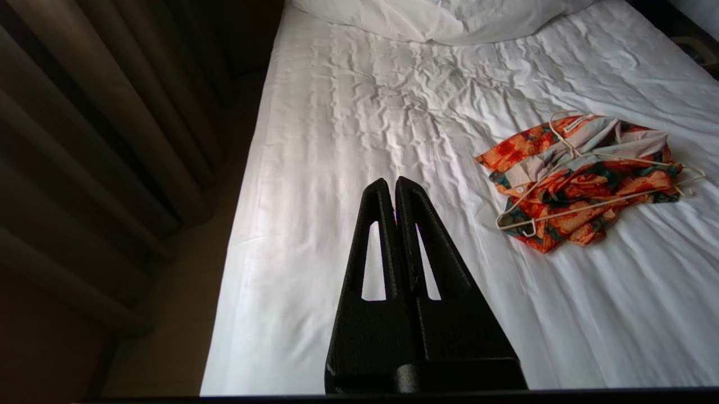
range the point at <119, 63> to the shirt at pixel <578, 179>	118.0 centimeters.
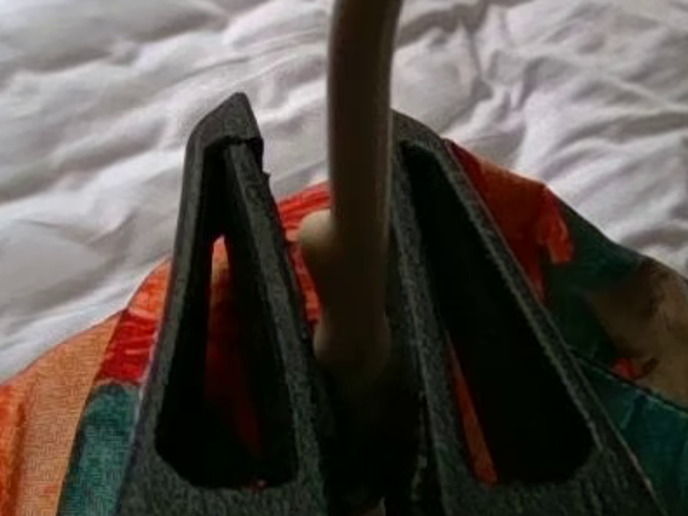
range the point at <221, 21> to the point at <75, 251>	18.2 centimeters.
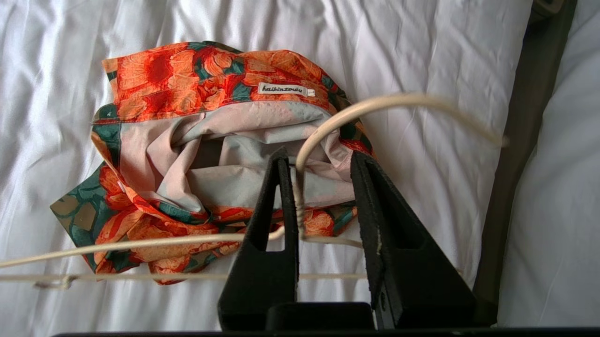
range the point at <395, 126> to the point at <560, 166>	75.2 centimeters.
